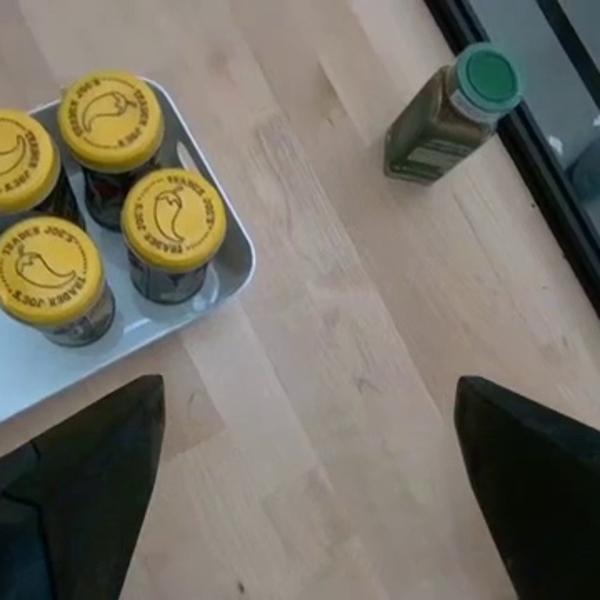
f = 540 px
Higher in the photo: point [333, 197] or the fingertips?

Point [333, 197].

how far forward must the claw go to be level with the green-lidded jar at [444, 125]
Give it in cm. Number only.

25.5

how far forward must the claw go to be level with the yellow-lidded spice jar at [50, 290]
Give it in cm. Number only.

12.8

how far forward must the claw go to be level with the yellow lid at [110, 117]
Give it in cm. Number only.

17.5

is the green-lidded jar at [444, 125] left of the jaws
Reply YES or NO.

NO.

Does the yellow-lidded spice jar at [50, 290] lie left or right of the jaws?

left

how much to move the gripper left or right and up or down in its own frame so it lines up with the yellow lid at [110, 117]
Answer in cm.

8.2 to the left, then 4.9 up

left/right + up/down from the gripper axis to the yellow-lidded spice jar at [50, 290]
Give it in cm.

10.3 to the left, then 2.2 down

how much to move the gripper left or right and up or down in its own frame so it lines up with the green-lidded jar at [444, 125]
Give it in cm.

10.2 to the right, then 4.2 up

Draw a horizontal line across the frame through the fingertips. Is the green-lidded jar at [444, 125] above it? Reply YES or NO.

YES.

